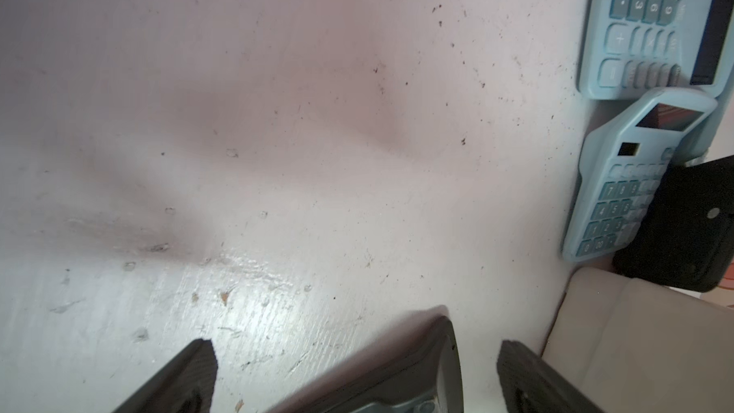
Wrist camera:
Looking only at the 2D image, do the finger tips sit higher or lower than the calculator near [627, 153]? Lower
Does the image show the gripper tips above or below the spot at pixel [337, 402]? Above
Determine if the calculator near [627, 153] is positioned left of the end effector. No
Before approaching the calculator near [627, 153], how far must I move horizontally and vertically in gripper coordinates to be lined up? 21.2 centimetres right; 2.1 centimetres up
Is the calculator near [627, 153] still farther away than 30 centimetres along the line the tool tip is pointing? No
